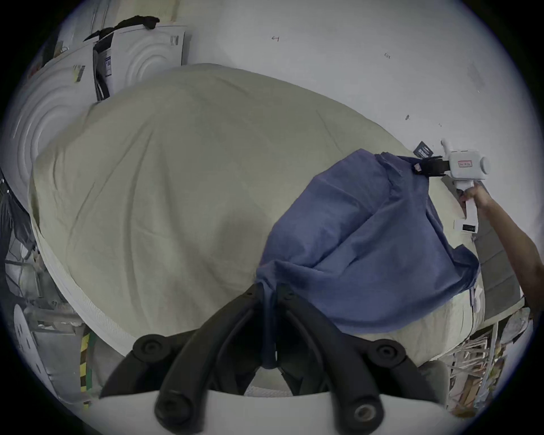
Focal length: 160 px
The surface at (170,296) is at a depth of 0.112 metres.
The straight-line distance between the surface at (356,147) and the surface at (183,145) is 0.405 metres.
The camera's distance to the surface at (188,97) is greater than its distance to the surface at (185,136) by 0.082 metres.
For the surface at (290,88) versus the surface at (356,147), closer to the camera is the surface at (356,147).
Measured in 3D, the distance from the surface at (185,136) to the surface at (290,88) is 0.657 metres.
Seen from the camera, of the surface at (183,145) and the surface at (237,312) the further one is the surface at (183,145).
